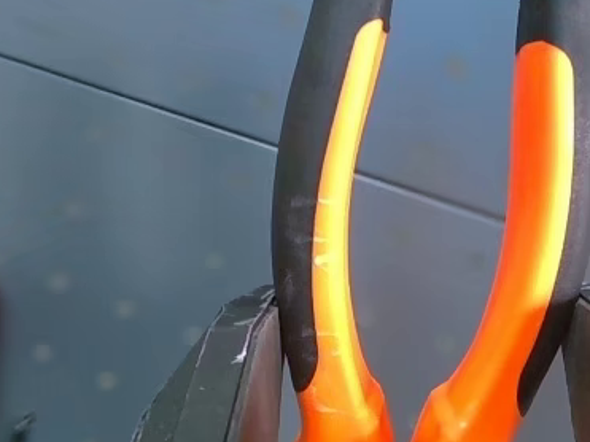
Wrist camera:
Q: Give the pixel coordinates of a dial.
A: dial not found
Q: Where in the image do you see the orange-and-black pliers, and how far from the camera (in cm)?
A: (531, 237), 11.2 cm
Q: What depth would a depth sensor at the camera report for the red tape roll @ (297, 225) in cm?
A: no red tape roll in view
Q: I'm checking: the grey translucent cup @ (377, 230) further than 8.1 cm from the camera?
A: grey translucent cup not found
